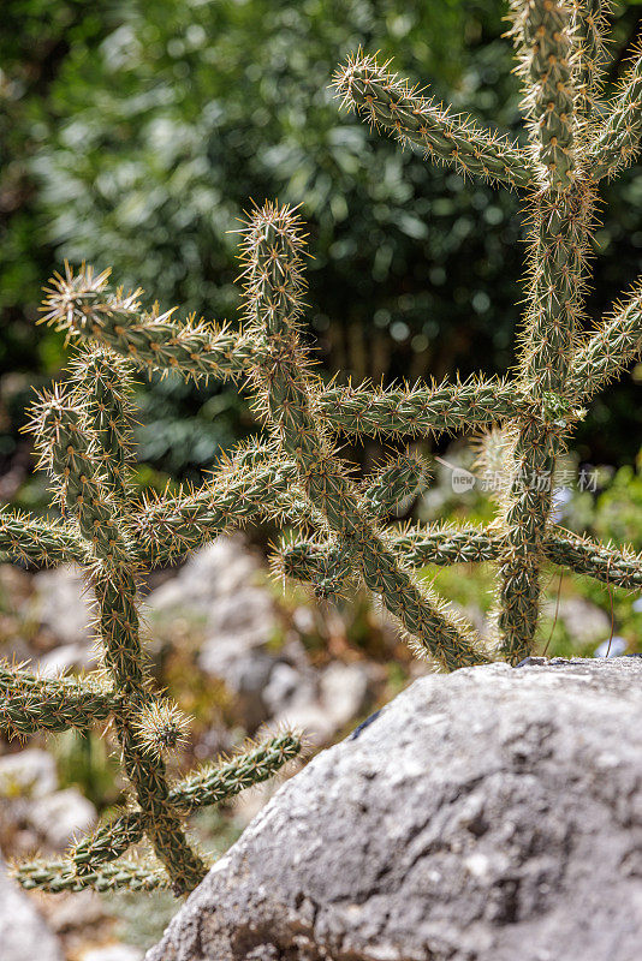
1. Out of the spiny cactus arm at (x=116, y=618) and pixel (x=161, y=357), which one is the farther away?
The spiny cactus arm at (x=116, y=618)
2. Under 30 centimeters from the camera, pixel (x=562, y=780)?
No
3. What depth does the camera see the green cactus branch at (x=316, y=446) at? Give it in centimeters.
80.6 centimeters
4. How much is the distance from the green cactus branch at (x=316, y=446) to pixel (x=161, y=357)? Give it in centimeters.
12.4 centimeters
